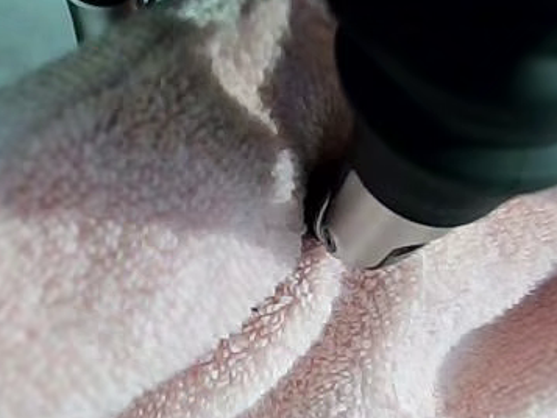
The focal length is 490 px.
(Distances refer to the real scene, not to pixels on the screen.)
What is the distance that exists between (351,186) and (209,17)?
0.05 m

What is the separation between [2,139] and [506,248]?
0.10 metres

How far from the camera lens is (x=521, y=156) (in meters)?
0.07

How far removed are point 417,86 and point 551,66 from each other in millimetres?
16

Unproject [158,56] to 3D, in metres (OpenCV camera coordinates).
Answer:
(-0.025, -0.031, 0.101)

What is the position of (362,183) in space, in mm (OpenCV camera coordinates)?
(14, -4, 82)

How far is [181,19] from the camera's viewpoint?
10.3 centimetres

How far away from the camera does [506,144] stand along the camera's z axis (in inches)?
2.61

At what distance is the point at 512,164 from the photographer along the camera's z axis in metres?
0.07

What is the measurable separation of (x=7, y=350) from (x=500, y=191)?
0.328 ft

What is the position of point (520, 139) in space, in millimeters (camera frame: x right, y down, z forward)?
(32, -9, 64)

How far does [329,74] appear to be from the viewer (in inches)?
4.25

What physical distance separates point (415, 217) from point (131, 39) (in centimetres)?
6.7

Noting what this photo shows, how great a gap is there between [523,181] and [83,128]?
3.19 inches

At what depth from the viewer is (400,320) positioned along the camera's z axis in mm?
99

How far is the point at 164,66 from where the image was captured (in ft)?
0.33

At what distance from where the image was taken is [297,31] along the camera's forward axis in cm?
10.9

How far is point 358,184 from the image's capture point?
0.08 meters
